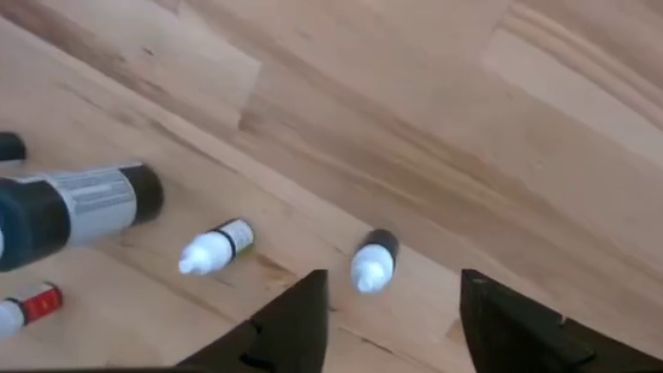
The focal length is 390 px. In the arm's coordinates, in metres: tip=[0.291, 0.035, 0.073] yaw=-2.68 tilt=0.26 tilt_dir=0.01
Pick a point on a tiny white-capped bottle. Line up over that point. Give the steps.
Tiny white-capped bottle: at (373, 262)
Going straight down, the gripper lands at: (424, 215)
Error right in the image ~ -0.017 m
Error up in the image ~ -0.012 m
Image right, in the arm's axes = (cos(yaw), sin(yaw)) = (cos(-2.68), sin(-2.68)) = (-0.895, -0.445)
Image up, in the arm's axes = (-sin(yaw), cos(yaw)) = (0.445, -0.895)
Move = error right * image right + error up * image up = -0.017 * (-0.895, -0.445) + (-0.012) * (0.445, -0.895) = (0.010, 0.018) m
New position = tip + move = (0.291, 0.035) + (0.010, 0.018) = (0.301, 0.053) m
Length of the move = sqrt(0.010**2 + 0.018**2) = 0.021 m
Lined up before moving (within 0.02 m)? 0.021 >= 0.02, so no
